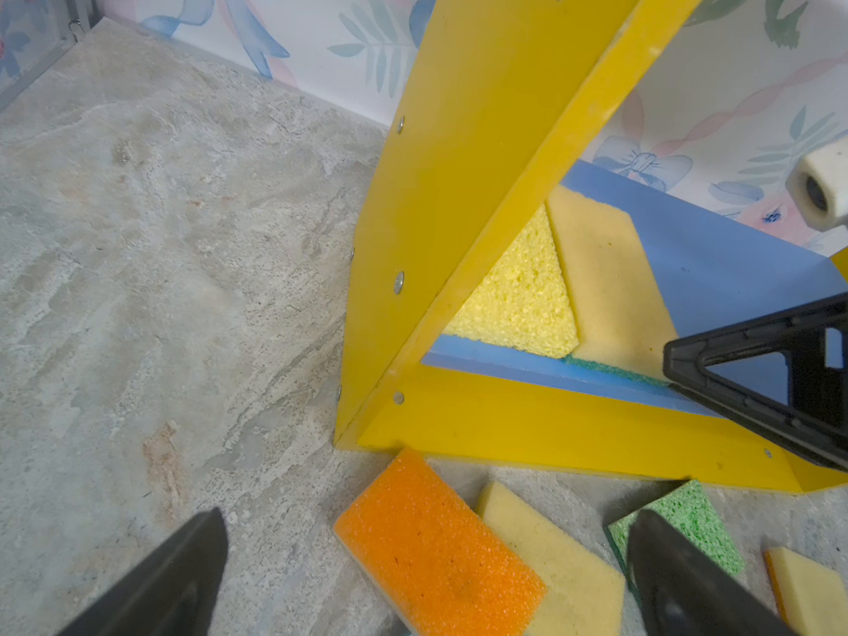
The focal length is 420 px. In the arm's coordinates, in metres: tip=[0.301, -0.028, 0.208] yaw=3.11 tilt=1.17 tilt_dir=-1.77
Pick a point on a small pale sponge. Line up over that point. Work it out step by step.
Small pale sponge: pixel (516, 312)
Going straight down, the gripper lands at: (291, 608)
Offset right in the picture ~ 0.065 m
Offset up in the picture ~ 0.101 m
Picture right, in the arm's axes = (cos(yaw), sin(yaw)) = (cos(3.11), sin(3.11)) = (-1.000, 0.032)
Picture up, in the arm's axes = (-sin(yaw), cos(yaw)) = (-0.032, -1.000)
Move = offset right * picture right + offset up * picture up = 0.065 * (-1.000, 0.032) + 0.101 * (-0.032, -1.000) = (-0.068, -0.099) m
Goal = tip + move = (0.301, -0.028) + (-0.068, -0.099) = (0.233, -0.127) m
Length of the move = sqrt((-0.068)**2 + (-0.099)**2) = 0.120 m
Already lined up (within 0.02 m)? 0.120 >= 0.02, so no
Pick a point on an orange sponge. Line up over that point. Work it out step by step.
Orange sponge: pixel (462, 590)
Going straight down, the gripper lands at: (291, 608)
Offset right in the picture ~ 0.091 m
Offset up in the picture ~ 0.007 m
Picture right, in the arm's axes = (cos(yaw), sin(yaw)) = (cos(3.11), sin(3.11)) = (-1.000, 0.032)
Picture up, in the arm's axes = (-sin(yaw), cos(yaw)) = (-0.032, -1.000)
Move = offset right * picture right + offset up * picture up = 0.091 * (-1.000, 0.032) + 0.007 * (-0.032, -1.000) = (-0.091, -0.004) m
Goal = tip + move = (0.301, -0.028) + (-0.091, -0.004) = (0.210, -0.032) m
Length of the move = sqrt((-0.091)**2 + (-0.004)**2) = 0.091 m
Already lined up (within 0.02 m)? 0.091 >= 0.02, so no
